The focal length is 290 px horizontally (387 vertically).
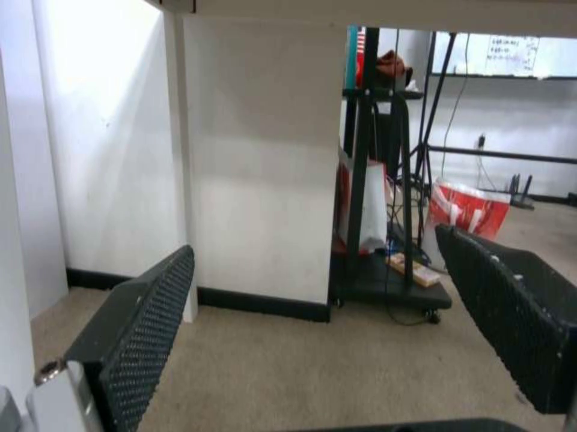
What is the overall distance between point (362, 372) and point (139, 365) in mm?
780

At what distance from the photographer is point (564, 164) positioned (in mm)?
2642

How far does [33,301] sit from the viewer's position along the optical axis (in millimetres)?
850

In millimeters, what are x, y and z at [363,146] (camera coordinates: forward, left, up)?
(924, -236, 179)

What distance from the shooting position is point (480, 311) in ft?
0.299

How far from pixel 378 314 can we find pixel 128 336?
1013mm

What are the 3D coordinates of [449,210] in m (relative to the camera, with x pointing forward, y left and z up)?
(1.242, -0.687, 0.037)

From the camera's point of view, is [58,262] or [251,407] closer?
[251,407]

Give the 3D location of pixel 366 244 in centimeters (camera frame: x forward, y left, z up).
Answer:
(110.8, -29.6, -6.5)

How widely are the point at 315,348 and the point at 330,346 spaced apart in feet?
0.148

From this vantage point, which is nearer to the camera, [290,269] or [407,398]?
[407,398]

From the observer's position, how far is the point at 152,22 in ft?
2.615

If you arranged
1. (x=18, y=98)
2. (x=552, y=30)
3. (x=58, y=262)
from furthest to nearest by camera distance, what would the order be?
(x=58, y=262) > (x=18, y=98) > (x=552, y=30)

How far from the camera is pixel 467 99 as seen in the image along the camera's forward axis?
103.35 inches

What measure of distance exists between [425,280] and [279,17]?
78.3cm

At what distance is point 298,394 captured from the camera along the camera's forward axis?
2.295ft

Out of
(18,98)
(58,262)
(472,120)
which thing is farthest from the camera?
(472,120)

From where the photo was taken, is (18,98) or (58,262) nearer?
(18,98)

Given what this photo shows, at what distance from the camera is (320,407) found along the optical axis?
674 millimetres

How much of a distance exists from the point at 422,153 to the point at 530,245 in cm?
83.2

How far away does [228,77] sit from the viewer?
0.806 meters

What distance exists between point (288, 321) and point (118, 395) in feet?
2.920

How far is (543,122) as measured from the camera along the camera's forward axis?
8.523ft
